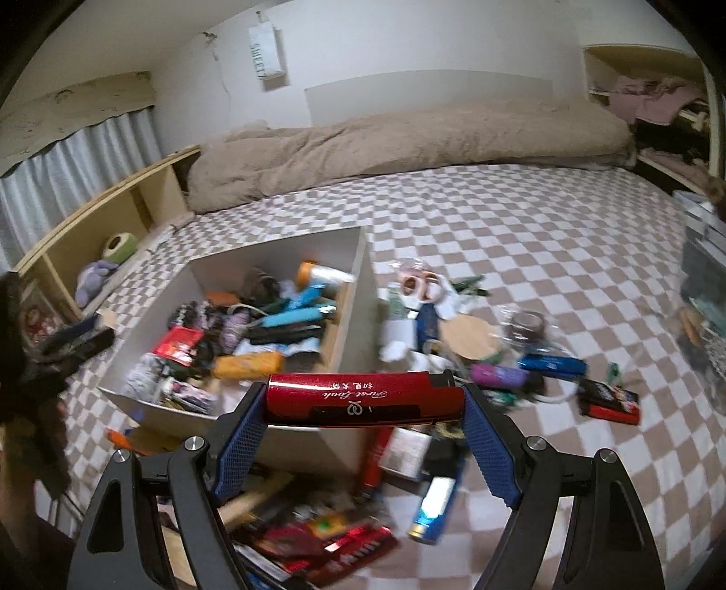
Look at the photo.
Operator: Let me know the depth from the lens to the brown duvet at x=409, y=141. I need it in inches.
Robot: 32.5 in or so.
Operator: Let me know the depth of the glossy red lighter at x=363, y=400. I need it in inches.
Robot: 4.0 in or so.
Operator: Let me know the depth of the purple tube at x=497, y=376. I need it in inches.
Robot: 9.5 in or so.
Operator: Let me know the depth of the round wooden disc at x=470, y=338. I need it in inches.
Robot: 11.3 in or so.
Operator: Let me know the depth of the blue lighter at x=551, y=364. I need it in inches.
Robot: 9.7 in or so.
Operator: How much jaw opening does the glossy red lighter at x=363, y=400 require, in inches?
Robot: About 0.8 in.
